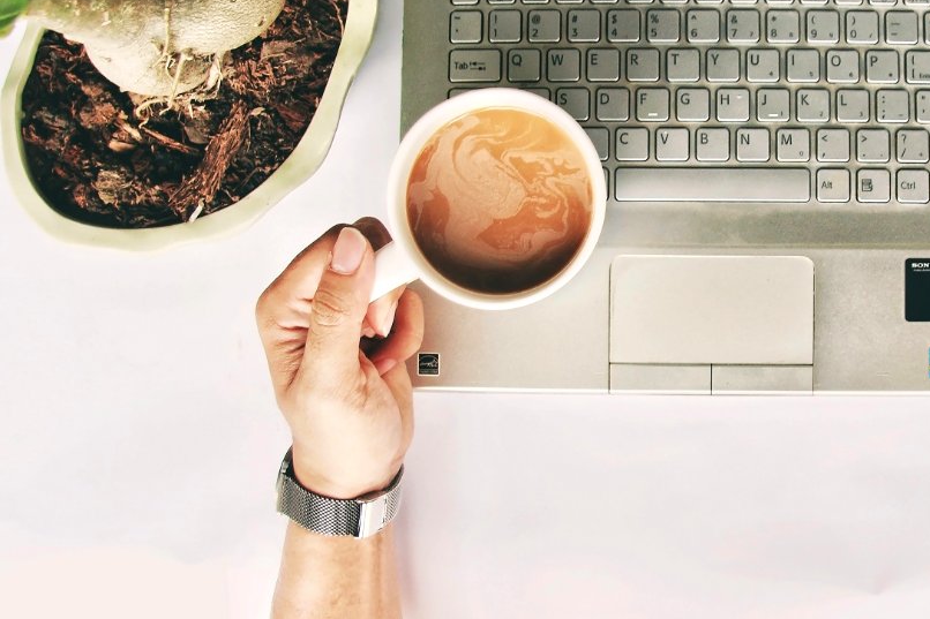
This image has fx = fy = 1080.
Prompt: Compute the depth of the keyboard key seen at [712, 183] in camera coordinates. Measure in cm. Just the number.
Response: 52.1

Prompt: how wide is the white ceramic mug, more than 22 cm?
Response: No.

Prompt: How long is the keyboard key seen at [712, 183] physically in cm? Just the number.
Response: 9.3

